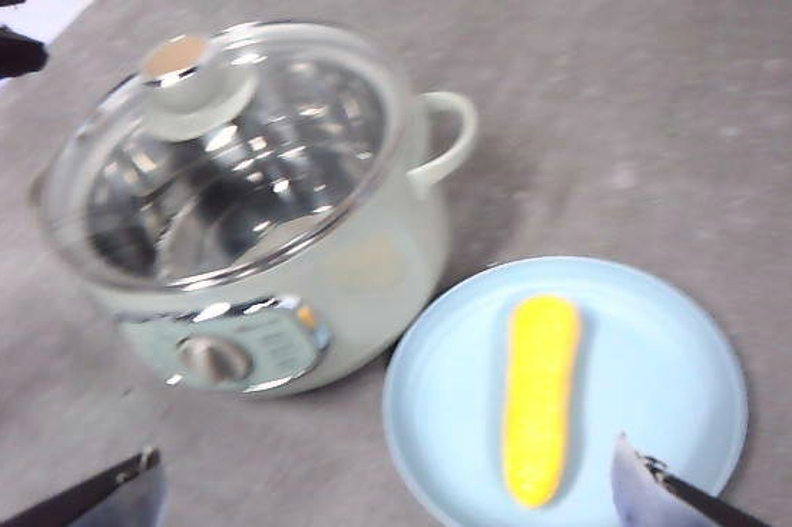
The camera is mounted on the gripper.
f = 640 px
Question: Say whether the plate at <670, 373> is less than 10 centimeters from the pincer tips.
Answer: no

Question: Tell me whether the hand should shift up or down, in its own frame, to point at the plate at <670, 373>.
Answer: down

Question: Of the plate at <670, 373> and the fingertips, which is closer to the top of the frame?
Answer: the plate at <670, 373>

